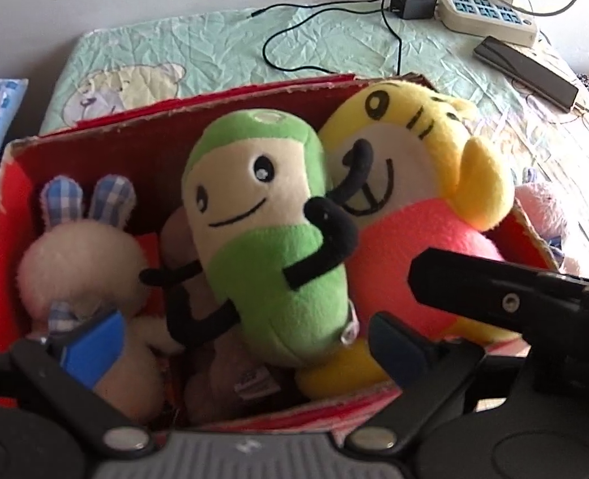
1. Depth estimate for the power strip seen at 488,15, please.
Looks like 533 millimetres.
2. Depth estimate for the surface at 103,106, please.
Looks like 434 millimetres.
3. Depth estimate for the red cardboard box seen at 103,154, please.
Looks like 250 millimetres.
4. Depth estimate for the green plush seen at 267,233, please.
Looks like 174 millimetres.
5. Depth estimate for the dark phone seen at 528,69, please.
Looks like 496 millimetres.
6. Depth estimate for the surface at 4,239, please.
Looks like 197 millimetres.
